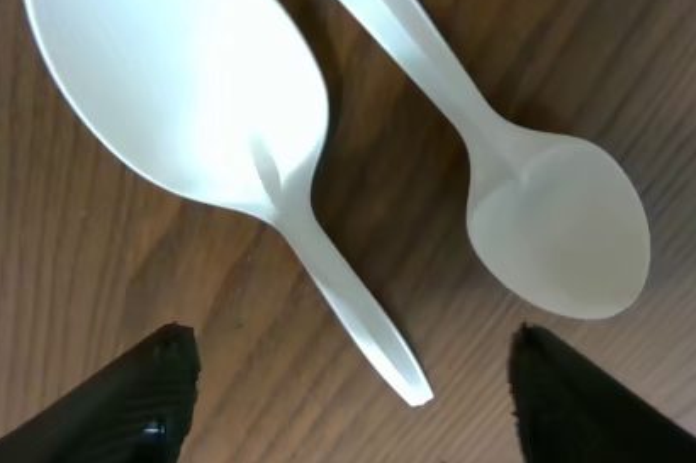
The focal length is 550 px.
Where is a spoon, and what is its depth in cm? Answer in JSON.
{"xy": [182, 65], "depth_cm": 9.1}
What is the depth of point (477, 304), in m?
0.156
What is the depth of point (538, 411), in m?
0.081
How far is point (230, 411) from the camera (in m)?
0.162
